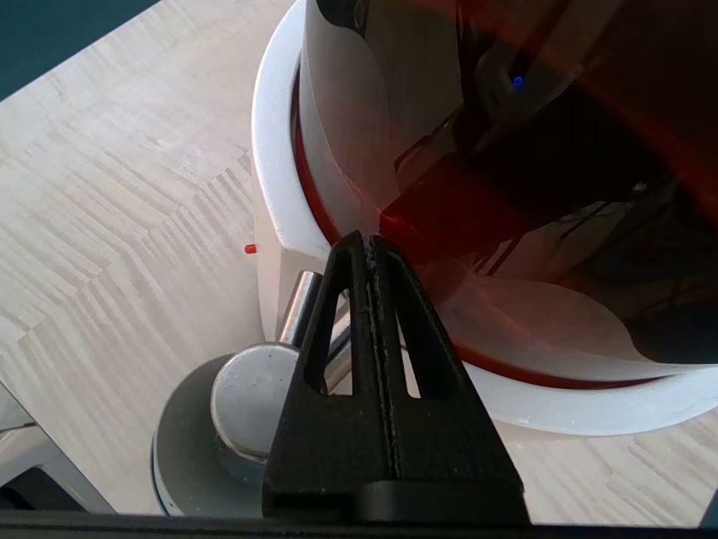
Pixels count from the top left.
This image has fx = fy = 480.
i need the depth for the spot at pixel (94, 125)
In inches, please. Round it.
16 inches
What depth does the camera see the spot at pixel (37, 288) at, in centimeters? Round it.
35 centimeters
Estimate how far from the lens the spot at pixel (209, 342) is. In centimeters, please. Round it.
36 centimeters
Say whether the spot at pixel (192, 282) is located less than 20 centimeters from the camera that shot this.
no
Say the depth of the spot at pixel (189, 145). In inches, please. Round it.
16 inches
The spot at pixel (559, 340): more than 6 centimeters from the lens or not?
yes
